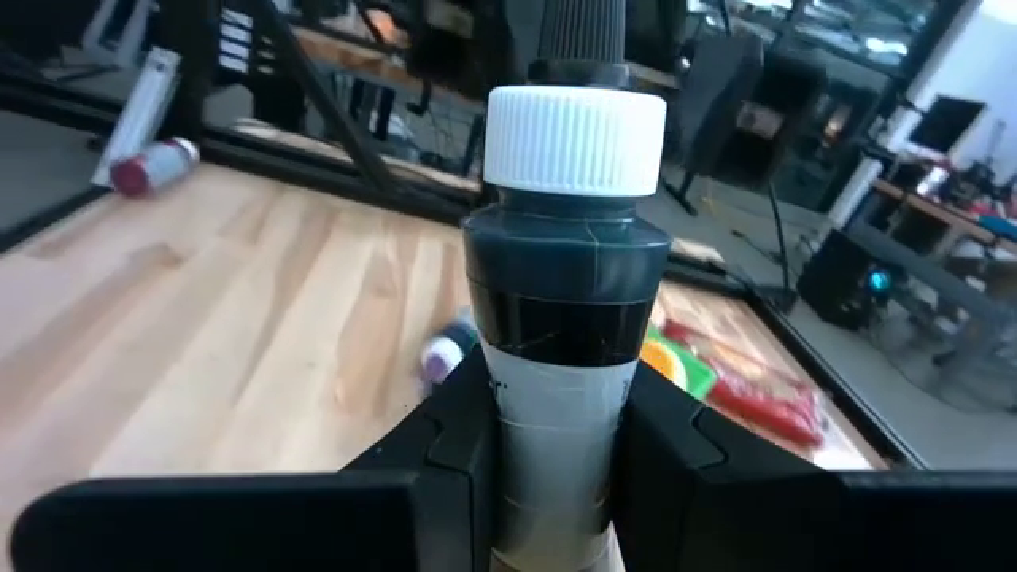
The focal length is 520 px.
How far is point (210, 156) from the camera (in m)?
0.568
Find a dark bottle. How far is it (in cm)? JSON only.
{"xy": [566, 256], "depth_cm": 7.3}
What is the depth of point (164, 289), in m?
0.372
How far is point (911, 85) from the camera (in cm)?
405.0
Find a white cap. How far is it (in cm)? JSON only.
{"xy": [574, 143], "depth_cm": 7.3}
